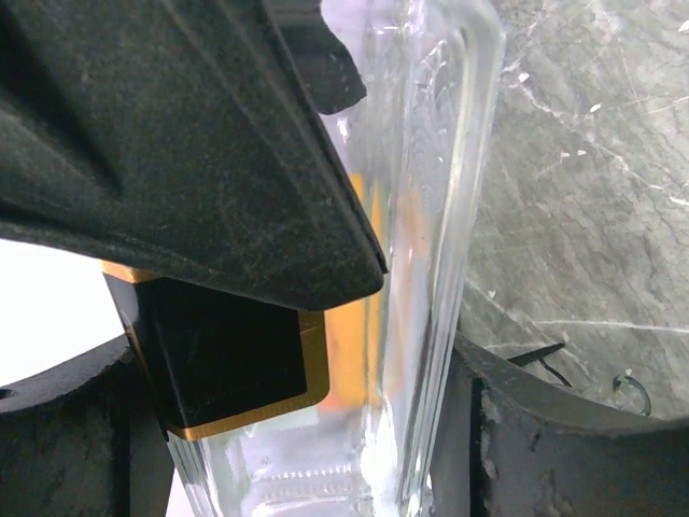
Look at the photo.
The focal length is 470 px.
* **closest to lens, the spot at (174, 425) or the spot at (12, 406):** The spot at (12, 406)
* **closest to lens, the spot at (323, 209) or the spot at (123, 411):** The spot at (323, 209)
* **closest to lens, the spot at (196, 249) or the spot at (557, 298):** The spot at (196, 249)
